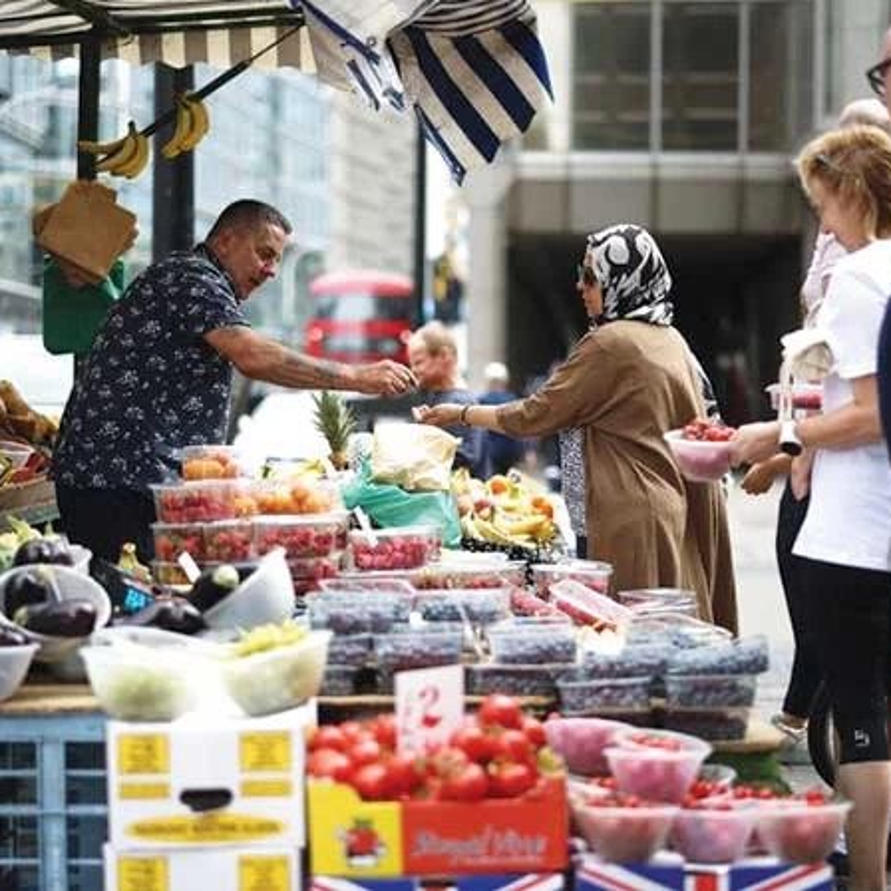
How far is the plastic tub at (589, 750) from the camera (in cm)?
467.6
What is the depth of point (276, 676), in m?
4.40
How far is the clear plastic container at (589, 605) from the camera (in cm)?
579.7
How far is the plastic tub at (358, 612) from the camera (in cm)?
500.4
